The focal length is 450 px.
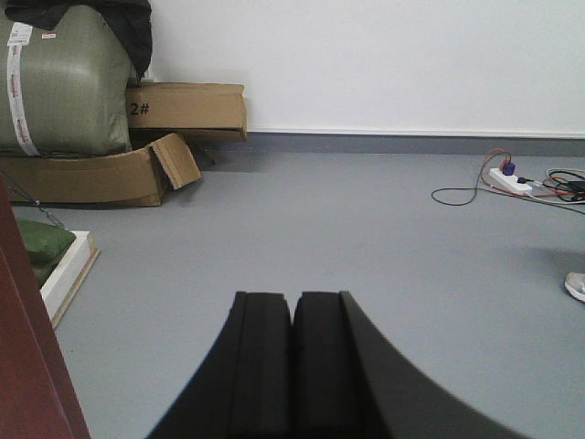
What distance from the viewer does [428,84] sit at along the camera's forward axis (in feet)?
7.128

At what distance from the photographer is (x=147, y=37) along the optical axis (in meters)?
1.918

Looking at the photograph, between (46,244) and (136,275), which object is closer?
(46,244)

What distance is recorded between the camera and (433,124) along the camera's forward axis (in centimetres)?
229.7

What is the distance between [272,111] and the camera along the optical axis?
7.431ft

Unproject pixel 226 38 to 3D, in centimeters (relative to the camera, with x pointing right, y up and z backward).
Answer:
(-29.9, 75.0, -206.7)

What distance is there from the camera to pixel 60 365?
22.46 inches

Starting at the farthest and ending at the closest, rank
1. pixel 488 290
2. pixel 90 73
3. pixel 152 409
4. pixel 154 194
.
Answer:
pixel 154 194, pixel 90 73, pixel 488 290, pixel 152 409

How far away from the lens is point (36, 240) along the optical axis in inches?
54.40

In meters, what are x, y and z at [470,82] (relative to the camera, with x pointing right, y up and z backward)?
(0.849, 0.575, -2.166)

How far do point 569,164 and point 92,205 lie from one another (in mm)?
2288

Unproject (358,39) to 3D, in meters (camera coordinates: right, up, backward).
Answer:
(0.303, 0.743, -2.058)

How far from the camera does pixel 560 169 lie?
2256 millimetres

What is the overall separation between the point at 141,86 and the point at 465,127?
1585 mm

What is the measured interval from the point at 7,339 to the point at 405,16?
196.3 cm

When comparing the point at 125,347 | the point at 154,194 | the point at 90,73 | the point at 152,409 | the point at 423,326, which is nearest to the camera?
the point at 152,409

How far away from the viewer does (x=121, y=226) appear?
1764 mm

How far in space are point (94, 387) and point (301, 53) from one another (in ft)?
5.226

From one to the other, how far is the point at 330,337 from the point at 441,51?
220.9 centimetres

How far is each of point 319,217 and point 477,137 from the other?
3.399 feet

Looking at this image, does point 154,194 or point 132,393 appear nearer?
point 132,393

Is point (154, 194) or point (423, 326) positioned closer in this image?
point (423, 326)

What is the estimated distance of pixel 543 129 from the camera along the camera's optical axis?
230.3cm
